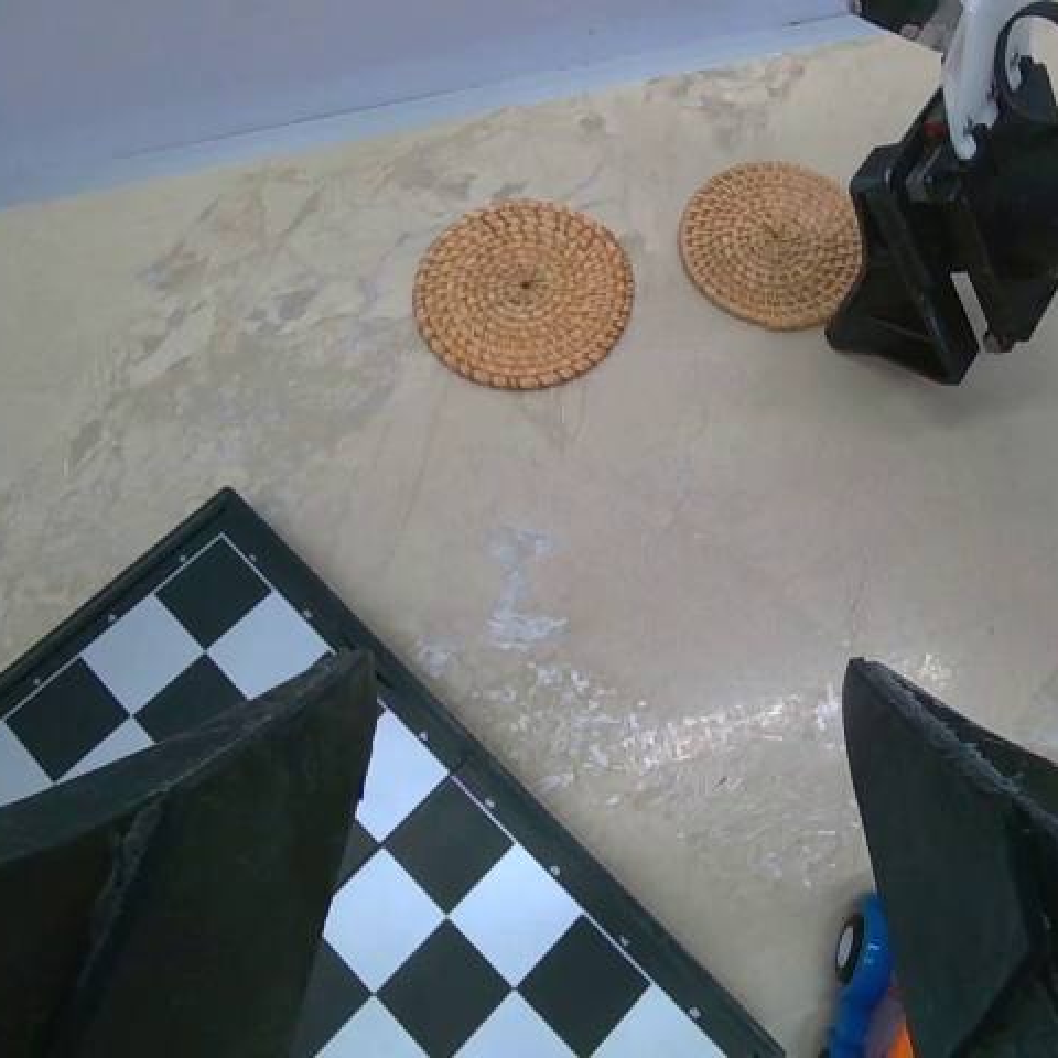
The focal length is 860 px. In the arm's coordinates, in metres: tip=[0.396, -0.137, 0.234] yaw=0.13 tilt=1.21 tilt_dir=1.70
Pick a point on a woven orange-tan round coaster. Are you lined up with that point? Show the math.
Woven orange-tan round coaster: at (521, 298)
Where the gripper would land if lowered vertically: (629, 787)
Error right in the picture ~ -0.055 m
Error up in the picture ~ 0.228 m
Picture right, in the arm's axes = (cos(yaw), sin(yaw)) = (cos(0.13), sin(0.13)) = (0.992, 0.130)
Picture up, in the arm's axes = (-sin(yaw), cos(yaw)) = (-0.130, 0.992)
Move = error right * picture right + error up * picture up = -0.055 * (0.992, 0.130) + 0.228 * (-0.130, 0.992) = (-0.084, 0.219) m
Target = tip + move = (0.396, -0.137) + (-0.084, 0.219) = (0.312, 0.082) m
Distance to move = sqrt((-0.084)**2 + 0.219**2) = 0.235 m
Lined up (within 0.02 m)? 0.235 >= 0.02, so no
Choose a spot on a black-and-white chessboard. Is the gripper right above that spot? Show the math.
Black-and-white chessboard: at (481, 937)
Where the gripper would land if lowered vertically: (629, 787)
Error right in the picture ~ -0.053 m
Error up in the picture ~ -0.056 m
Picture right, in the arm's axes = (cos(yaw), sin(yaw)) = (cos(0.13), sin(0.13)) = (0.992, 0.130)
Picture up, in the arm's axes = (-sin(yaw), cos(yaw)) = (-0.130, 0.992)
Move = error right * picture right + error up * picture up = -0.053 * (0.992, 0.130) + (-0.056) * (-0.130, 0.992) = (-0.045, -0.062) m
Target = tip + move = (0.396, -0.137) + (-0.045, -0.062) = (0.351, -0.199) m
Distance to move = sqrt((-0.045)**2 + (-0.062)**2) = 0.077 m
Lined up (within 0.02 m)? 0.077 >= 0.02, so no
